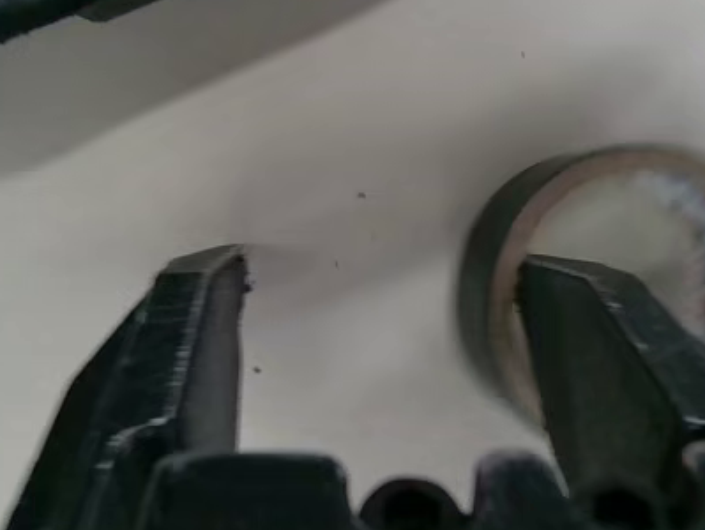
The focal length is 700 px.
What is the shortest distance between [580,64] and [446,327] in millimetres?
52

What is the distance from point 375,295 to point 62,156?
0.183 feet

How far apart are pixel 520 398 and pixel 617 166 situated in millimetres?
41

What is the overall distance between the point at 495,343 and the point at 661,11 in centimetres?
6.7

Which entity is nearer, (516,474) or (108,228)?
(516,474)

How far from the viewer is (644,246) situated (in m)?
0.12

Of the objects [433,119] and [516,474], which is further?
[433,119]

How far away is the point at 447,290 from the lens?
12.2 cm

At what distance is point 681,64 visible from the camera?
4.98 inches

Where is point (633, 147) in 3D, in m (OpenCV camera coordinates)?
(0.045, -0.019, 0.113)

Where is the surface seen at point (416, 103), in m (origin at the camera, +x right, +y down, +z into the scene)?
(0.011, -0.028, 0.119)

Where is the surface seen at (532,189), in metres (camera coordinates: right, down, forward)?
(0.029, -0.012, 0.112)

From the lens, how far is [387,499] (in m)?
0.07

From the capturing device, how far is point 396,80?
11.9 cm

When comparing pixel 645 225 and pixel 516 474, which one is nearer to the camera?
pixel 516 474

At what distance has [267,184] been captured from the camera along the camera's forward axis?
4.57 inches

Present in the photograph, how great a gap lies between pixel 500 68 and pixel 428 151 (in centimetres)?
1.9

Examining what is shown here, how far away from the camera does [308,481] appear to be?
0.06 meters

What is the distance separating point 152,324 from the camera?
0.253 ft

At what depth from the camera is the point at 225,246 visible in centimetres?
11.0
